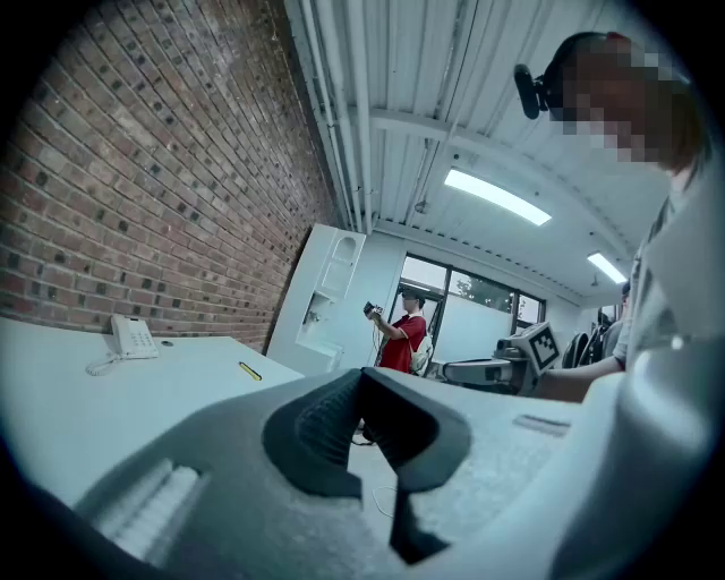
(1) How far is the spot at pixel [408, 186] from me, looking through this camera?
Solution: Around 6.6 ft.
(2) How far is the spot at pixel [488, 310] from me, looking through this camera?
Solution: Around 9.4 ft.
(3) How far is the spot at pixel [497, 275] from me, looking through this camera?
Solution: Around 9.4 ft.
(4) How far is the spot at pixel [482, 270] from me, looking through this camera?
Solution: Around 9.5 ft.
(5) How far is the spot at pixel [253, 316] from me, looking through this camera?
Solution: Around 4.0 ft.
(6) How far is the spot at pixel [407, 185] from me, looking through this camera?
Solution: Around 6.6 ft.
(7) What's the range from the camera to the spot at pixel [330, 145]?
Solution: About 4.4 ft.
